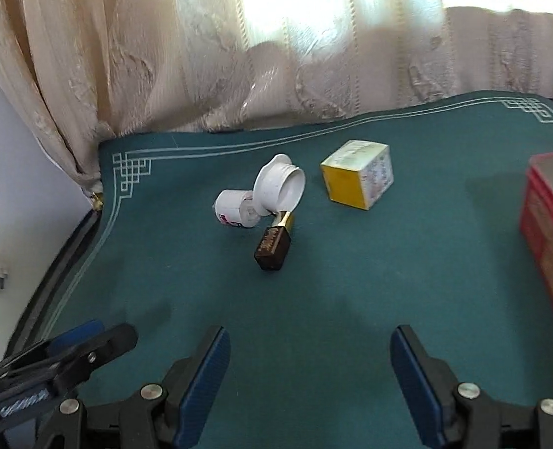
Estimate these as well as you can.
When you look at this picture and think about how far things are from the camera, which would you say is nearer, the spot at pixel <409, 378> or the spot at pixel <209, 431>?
The spot at pixel <409, 378>
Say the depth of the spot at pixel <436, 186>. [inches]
Approx. 10 inches
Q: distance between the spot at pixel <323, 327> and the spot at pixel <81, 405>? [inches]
Approx. 6 inches
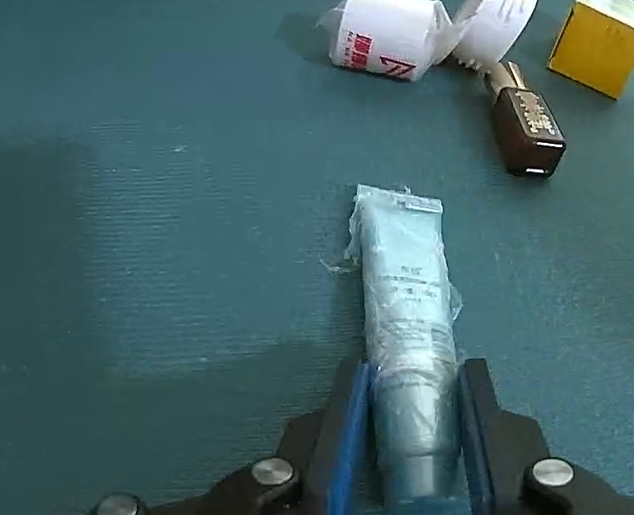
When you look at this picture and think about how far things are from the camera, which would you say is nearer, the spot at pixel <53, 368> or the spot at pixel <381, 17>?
The spot at pixel <53, 368>
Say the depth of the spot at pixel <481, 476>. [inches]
Approx. 3 inches
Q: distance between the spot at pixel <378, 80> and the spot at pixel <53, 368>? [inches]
Approx. 7 inches
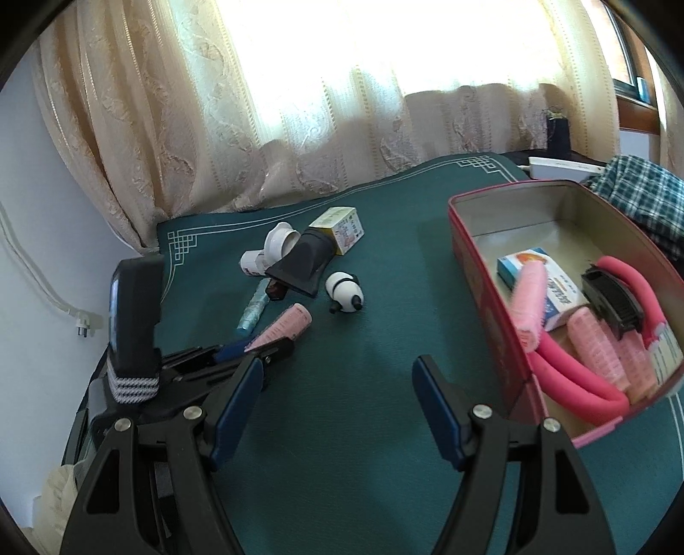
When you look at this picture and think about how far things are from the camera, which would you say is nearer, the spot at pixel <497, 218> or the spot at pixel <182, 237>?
The spot at pixel <497, 218>
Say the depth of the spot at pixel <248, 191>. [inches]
Approx. 20 inches
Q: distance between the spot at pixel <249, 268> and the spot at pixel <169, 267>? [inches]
Approx. 13 inches
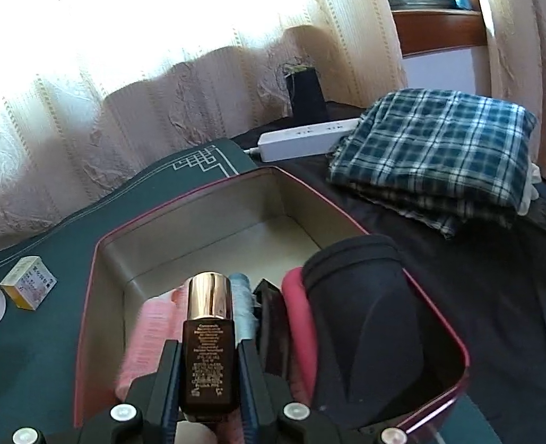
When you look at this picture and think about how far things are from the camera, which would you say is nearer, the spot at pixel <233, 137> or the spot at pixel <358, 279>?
The spot at pixel <358, 279>
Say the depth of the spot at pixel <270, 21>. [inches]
Approx. 20 inches
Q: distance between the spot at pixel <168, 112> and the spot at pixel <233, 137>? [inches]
Approx. 5 inches
